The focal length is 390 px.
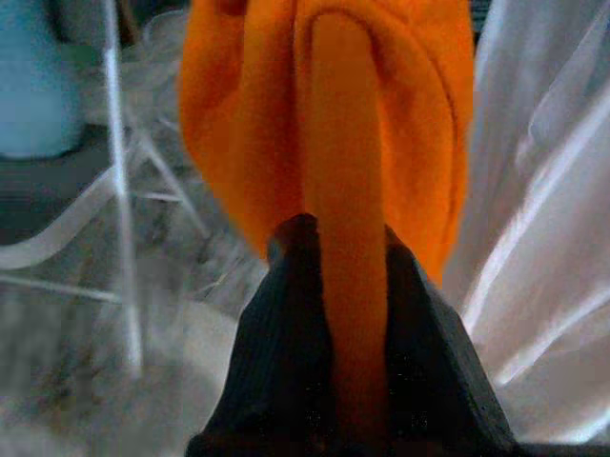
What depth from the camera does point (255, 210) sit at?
110mm

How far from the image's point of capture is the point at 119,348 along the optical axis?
855 millimetres

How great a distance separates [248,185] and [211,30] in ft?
0.148

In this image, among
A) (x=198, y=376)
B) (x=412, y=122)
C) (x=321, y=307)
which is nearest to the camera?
(x=321, y=307)

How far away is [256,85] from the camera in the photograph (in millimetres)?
95

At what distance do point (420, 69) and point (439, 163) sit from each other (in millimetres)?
26

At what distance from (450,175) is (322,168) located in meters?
0.055

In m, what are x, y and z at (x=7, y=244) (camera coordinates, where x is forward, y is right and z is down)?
(0.538, -0.418, 0.028)

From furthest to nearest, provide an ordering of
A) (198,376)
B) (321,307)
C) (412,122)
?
(198,376) → (412,122) → (321,307)

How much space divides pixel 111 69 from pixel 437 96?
71.2 centimetres

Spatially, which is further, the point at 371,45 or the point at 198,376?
the point at 198,376

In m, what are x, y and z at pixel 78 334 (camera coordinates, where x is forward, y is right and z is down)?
(0.881, -0.520, 0.254)

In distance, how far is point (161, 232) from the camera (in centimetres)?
105.9

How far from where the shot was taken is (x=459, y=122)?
0.339 feet

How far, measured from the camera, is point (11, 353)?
86.4cm

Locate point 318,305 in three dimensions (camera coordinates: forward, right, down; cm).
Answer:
(6.1, 0.2, 1.3)

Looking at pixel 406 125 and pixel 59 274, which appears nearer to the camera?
pixel 406 125

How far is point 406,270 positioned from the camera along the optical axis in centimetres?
6.4

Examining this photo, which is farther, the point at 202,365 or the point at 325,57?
the point at 202,365

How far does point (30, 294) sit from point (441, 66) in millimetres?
1134

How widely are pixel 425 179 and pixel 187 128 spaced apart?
73mm

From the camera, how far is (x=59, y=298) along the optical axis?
0.939 metres

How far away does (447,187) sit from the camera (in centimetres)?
10.8
